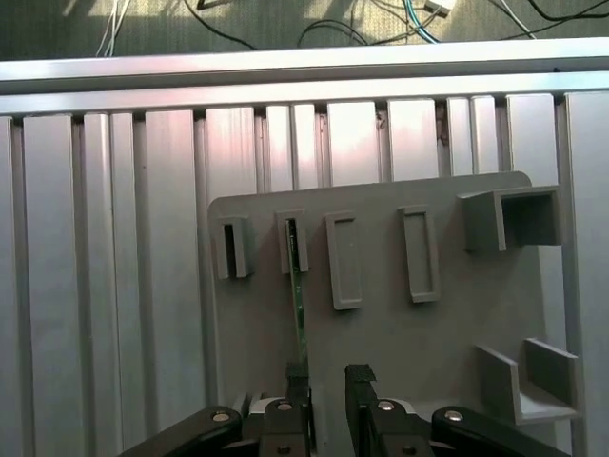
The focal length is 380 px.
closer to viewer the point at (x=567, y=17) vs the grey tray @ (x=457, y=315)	the grey tray @ (x=457, y=315)
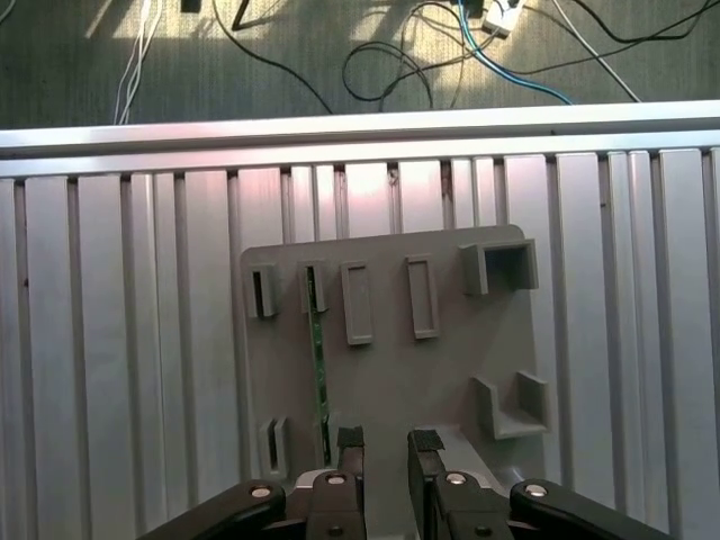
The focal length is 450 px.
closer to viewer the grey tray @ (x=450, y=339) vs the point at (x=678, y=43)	the grey tray @ (x=450, y=339)
